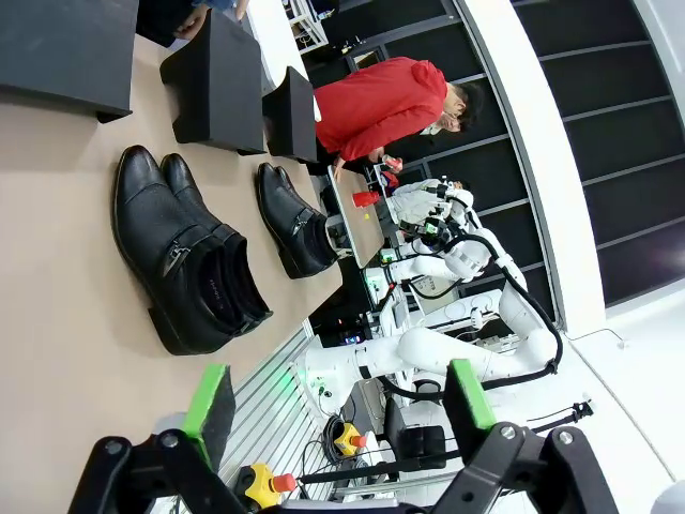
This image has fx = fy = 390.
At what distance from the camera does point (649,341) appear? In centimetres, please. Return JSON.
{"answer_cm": 313.5}
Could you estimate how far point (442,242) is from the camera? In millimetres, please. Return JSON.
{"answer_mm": 1189}
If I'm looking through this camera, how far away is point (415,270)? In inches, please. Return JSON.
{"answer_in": 86.3}
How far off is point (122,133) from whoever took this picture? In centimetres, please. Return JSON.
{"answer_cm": 44.5}
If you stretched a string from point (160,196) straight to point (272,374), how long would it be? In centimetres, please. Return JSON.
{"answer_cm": 63.9}
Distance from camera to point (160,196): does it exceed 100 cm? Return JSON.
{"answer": false}
